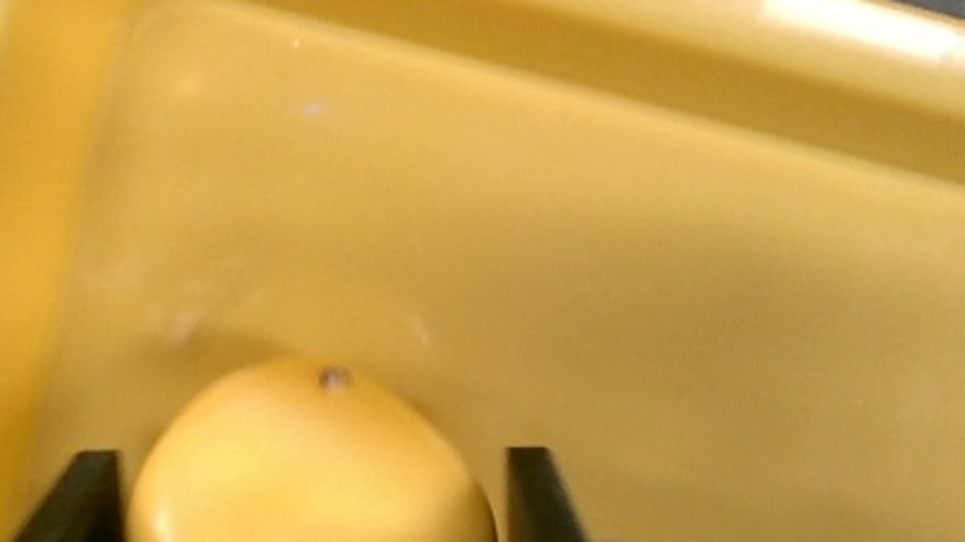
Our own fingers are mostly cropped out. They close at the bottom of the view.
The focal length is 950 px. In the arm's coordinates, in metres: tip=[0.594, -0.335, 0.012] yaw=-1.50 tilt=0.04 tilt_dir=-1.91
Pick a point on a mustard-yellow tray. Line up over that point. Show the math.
Mustard-yellow tray: at (781, 249)
Going straight down, the gripper lands at: (315, 531)
Error right in the picture ≈ 0.086 m
Error up in the picture ≈ 0.046 m
Picture right, in the arm's axes = (cos(yaw), sin(yaw)) = (cos(-1.50), sin(-1.50)) = (0.071, -0.997)
Picture up, in the arm's axes = (-sin(yaw), cos(yaw)) = (0.997, 0.071)
Move = error right × picture right + error up × picture up = 0.086 × (0.071, -0.997) + 0.046 × (0.997, 0.071) = (0.052, -0.082) m
Goal = tip + move = (0.594, -0.335) + (0.052, -0.082) = (0.646, -0.417) m
Distance to move = √(0.052² + (-0.082)²) = 0.097 m
Already lined up (within 0.02 m)? 0.097 ≥ 0.02, so no
